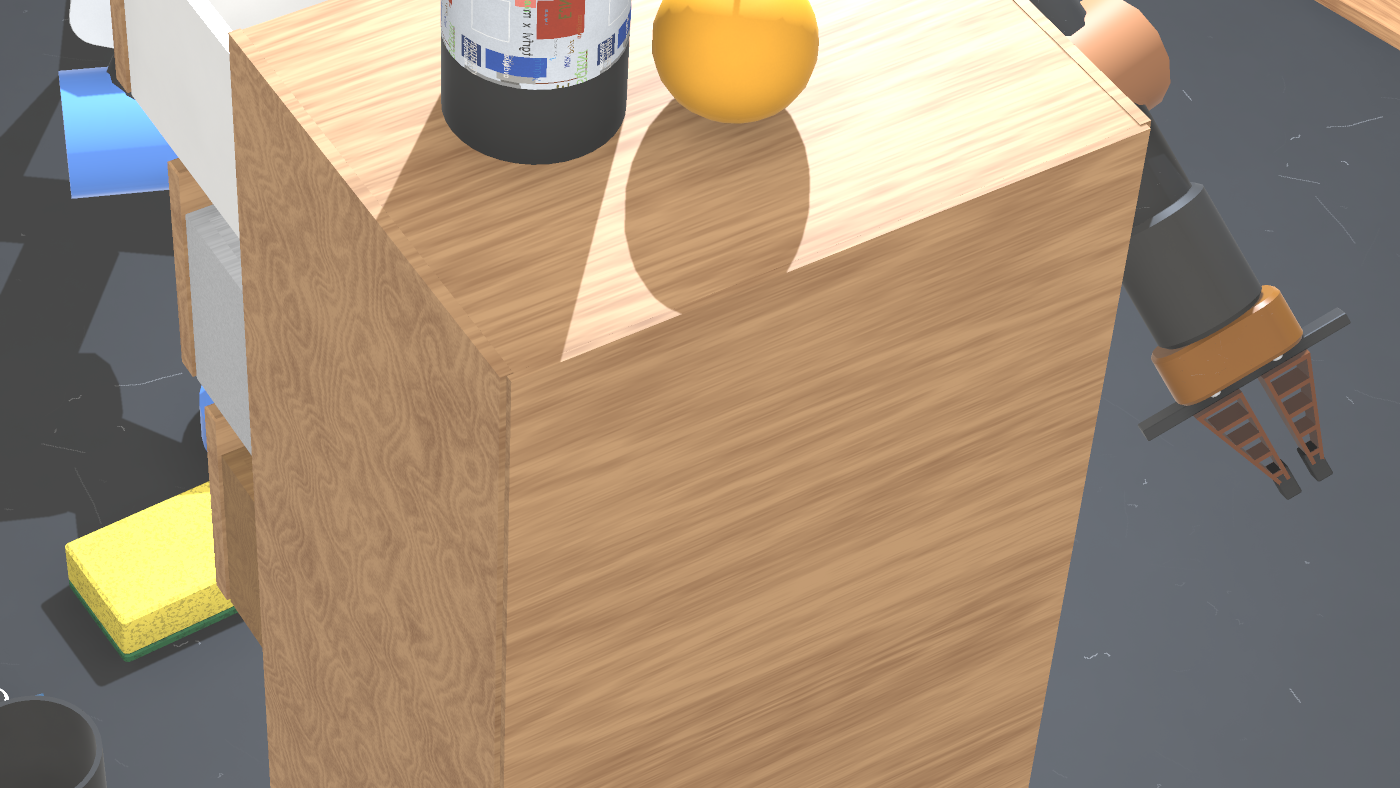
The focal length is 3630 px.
In this image, which is closer: the sponge near 151,575 or the spot at 706,784?
The spot at 706,784
The spot at 202,414: more than 3 ft from the lens or not?
Yes
depth from camera for the spot at 290,753
Report lengths in feet.
5.9 ft
between the spot at 989,368 and the spot at 239,515 which is further from camera
The spot at 239,515
